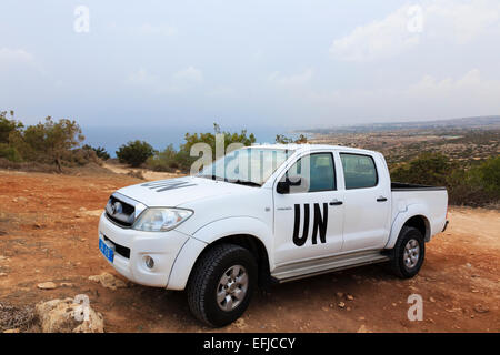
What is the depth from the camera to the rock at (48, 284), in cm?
407.4
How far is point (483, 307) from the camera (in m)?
4.420
